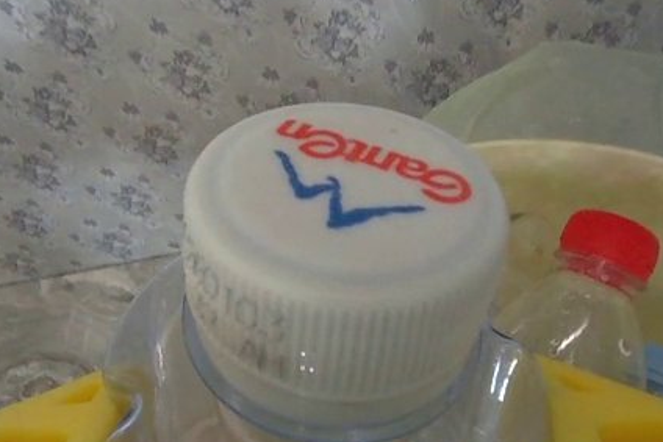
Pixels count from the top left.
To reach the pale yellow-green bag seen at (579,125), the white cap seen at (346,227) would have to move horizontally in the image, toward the right.
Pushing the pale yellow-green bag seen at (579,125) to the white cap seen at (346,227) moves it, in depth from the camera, closer
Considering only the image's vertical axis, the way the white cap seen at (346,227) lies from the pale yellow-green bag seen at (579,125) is down.
